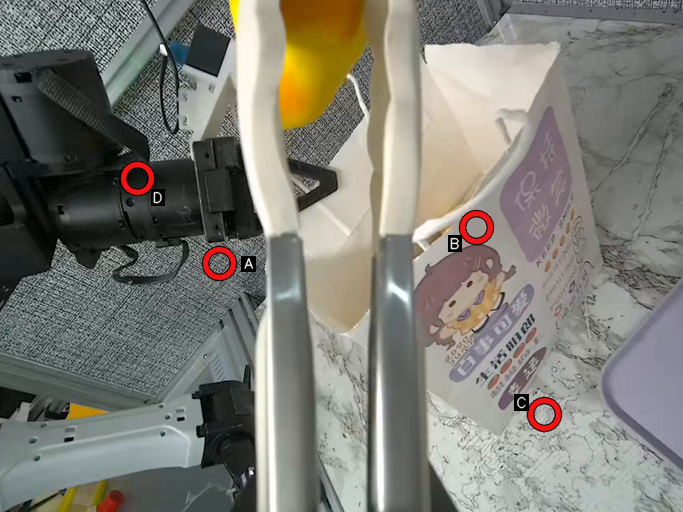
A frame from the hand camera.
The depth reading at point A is 74.6 centimetres.
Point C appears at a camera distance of 38.4 centimetres.
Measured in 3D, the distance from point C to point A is 58.6 centimetres.
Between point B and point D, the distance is 23.6 centimetres.
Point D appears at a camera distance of 27.8 centimetres.
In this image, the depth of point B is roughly 23.1 centimetres.
